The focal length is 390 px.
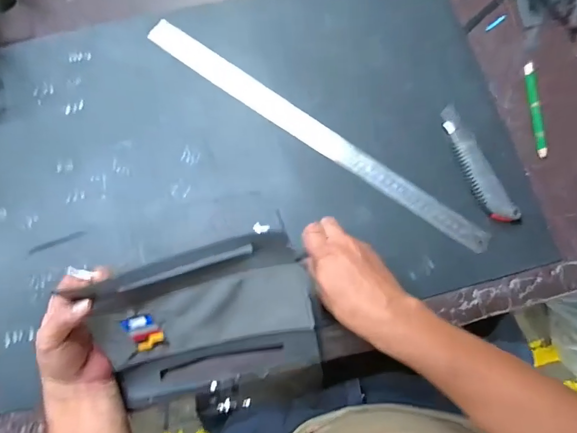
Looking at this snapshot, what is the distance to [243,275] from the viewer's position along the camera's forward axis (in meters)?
0.383

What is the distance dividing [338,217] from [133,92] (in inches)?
12.41

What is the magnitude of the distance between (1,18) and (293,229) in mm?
505

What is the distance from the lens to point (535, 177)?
0.481 metres

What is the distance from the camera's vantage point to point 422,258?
1.494ft

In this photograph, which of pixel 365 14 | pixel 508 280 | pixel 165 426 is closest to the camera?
pixel 508 280

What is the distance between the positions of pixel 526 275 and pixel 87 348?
1.633ft

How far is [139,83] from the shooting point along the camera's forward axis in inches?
20.72

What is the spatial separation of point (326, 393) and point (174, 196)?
12.38 inches

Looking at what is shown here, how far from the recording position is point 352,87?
56.4 centimetres

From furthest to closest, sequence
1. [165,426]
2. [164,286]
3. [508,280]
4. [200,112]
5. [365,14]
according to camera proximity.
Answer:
[165,426] → [365,14] → [200,112] → [508,280] → [164,286]

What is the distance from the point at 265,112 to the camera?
1.675ft

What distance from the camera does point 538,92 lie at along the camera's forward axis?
51.3 cm

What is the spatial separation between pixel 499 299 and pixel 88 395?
46.2cm

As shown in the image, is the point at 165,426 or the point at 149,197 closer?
the point at 149,197

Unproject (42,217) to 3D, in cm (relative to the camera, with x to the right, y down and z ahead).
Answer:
(-30.6, 0.2, 49.6)

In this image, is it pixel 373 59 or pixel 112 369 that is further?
pixel 373 59

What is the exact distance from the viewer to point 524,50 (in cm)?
53.1

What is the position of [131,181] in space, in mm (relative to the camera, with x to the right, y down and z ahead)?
(-197, -43, 500)

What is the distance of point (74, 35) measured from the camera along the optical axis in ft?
1.851

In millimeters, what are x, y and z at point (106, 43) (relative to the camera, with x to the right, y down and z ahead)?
(-249, -238, 552)

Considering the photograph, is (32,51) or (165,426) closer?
(32,51)

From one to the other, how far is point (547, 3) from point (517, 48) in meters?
0.086
